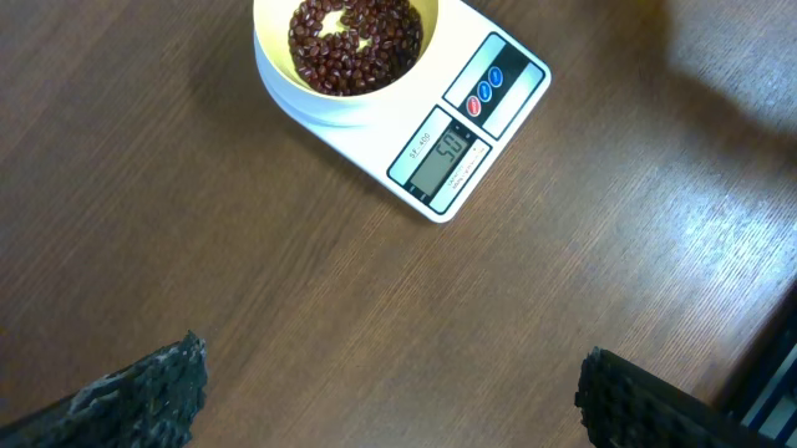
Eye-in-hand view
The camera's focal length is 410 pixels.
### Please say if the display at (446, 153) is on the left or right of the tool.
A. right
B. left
A

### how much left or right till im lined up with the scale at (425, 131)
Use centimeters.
right: 2.0 cm

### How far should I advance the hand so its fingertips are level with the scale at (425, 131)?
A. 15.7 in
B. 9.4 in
B

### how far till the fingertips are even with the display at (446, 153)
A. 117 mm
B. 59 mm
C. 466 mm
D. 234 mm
D

